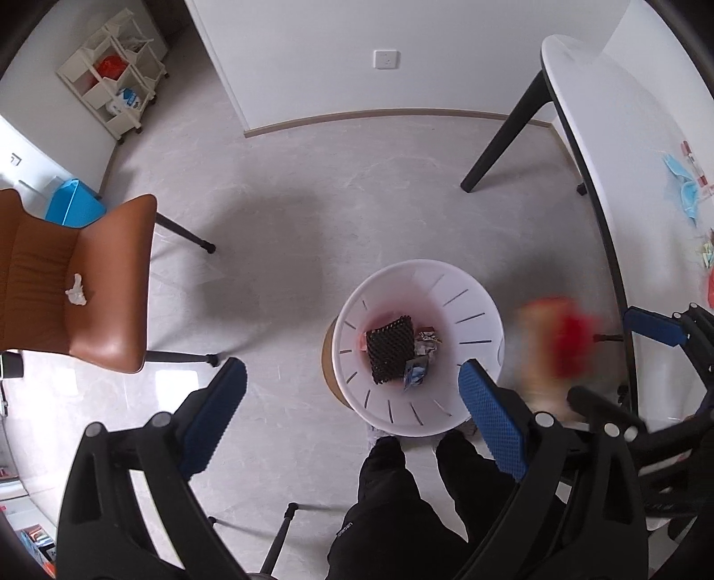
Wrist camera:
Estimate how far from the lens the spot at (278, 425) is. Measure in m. Its depth is about 0.850 m.
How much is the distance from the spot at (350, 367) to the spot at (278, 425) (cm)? I get 59.2 cm.
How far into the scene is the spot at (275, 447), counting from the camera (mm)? That's 834 mm.
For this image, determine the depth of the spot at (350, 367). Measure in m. Estimated at 0.442 m.
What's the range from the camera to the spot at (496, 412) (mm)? 75 mm or so.
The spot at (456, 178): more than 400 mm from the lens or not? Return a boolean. True
